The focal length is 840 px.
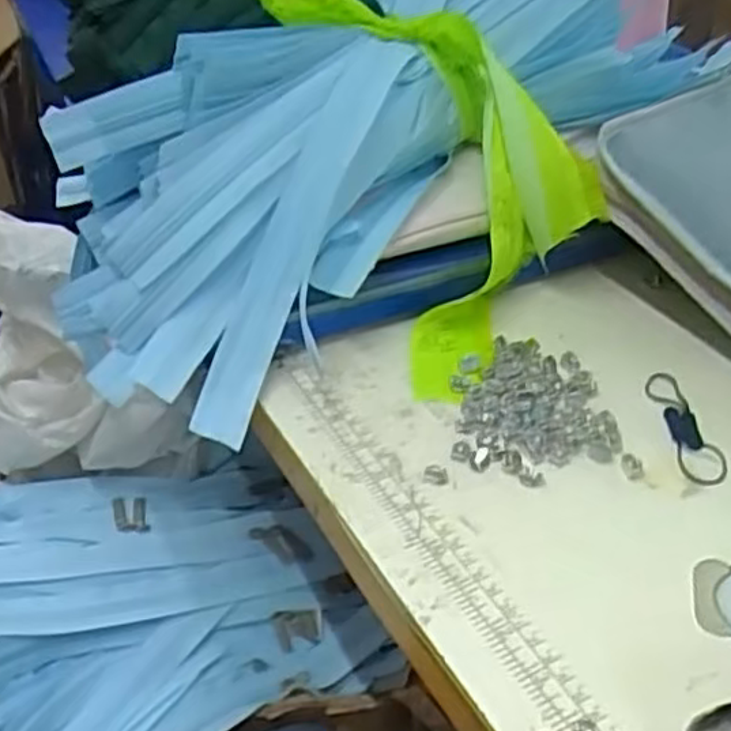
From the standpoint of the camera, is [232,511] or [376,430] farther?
[232,511]

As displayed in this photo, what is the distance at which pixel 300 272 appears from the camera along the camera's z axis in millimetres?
514

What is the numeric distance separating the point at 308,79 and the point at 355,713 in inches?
18.37

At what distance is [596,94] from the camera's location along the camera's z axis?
61.6 centimetres

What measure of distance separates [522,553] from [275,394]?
17.8 cm

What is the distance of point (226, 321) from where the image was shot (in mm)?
497

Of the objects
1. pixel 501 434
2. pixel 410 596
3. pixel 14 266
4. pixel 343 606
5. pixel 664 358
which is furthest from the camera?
pixel 343 606

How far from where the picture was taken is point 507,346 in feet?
1.738

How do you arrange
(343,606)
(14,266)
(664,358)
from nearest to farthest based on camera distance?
(664,358), (14,266), (343,606)

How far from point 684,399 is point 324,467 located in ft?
0.702

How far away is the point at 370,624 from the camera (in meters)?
0.690

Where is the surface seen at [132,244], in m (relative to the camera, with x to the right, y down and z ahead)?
(-0.133, -0.069, 0.474)

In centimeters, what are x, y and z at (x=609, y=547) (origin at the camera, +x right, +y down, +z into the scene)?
(12.0, 9.0, 41.7)

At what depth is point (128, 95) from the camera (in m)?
0.514

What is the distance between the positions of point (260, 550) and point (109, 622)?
0.129 meters

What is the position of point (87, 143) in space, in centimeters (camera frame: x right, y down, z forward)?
(-17.3, -13.8, 51.8)

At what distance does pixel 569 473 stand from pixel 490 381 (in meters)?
0.077

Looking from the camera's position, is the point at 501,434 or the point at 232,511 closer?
the point at 501,434

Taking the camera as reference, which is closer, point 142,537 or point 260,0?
point 260,0

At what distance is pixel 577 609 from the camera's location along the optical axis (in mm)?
392

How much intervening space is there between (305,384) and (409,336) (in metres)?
0.080

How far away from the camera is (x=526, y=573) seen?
1.336ft

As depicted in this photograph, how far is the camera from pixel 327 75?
53.7 centimetres
